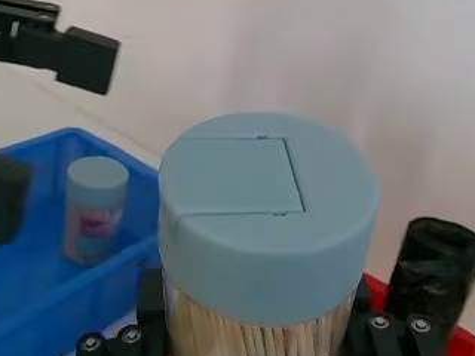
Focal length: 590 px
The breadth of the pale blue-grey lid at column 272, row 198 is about 4.3 centimeters.
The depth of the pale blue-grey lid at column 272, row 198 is 11.5 centimeters.
